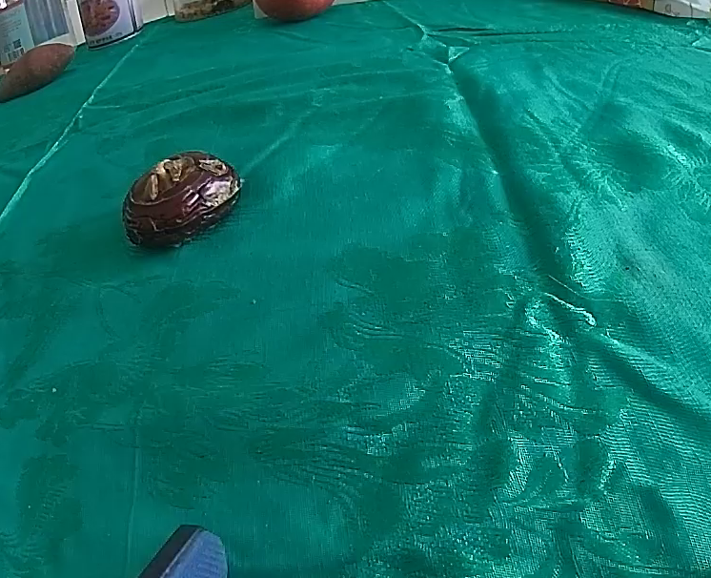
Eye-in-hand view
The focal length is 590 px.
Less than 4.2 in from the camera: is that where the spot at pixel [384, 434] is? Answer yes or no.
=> no
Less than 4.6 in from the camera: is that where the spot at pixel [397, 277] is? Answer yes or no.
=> no
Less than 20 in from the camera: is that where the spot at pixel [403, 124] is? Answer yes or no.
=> yes
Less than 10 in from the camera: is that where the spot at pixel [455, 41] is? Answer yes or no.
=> no
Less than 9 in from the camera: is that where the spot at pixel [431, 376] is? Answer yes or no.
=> yes
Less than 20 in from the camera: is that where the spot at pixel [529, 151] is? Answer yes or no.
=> yes
